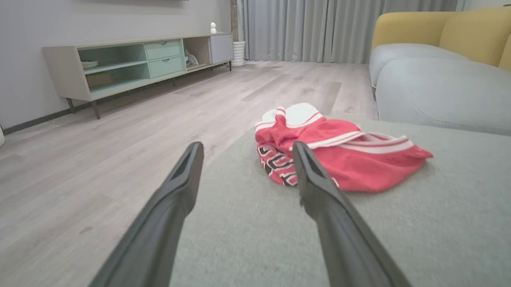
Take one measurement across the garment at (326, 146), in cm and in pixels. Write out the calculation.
Real span ≈ 23.5 cm
Opposite edges: (256, 141), (432, 156)
Span in the image = sqrt((432 - 256)^2 + (156 - 141)^2) = 177 px
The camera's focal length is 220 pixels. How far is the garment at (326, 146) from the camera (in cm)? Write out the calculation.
Distance from the camera = focal length * real span / span in the image = 220 * 23.5 / 177 = 29.2 cm
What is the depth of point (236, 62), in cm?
338.4
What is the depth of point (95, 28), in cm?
180.4
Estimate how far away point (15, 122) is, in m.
1.453
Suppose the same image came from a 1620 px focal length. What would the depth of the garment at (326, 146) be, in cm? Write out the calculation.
Distance from the camera = focal length * real span / span in the image = 1620 * 23.5 / 177 = 215.1 cm
